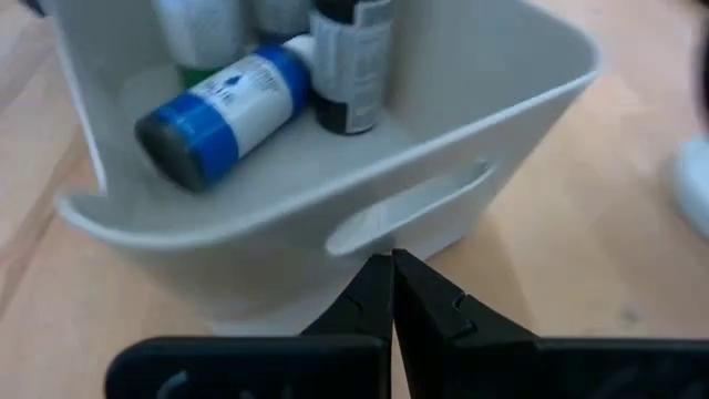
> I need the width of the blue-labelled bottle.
3.6 centimetres
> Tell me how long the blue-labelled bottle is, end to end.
8.2 centimetres
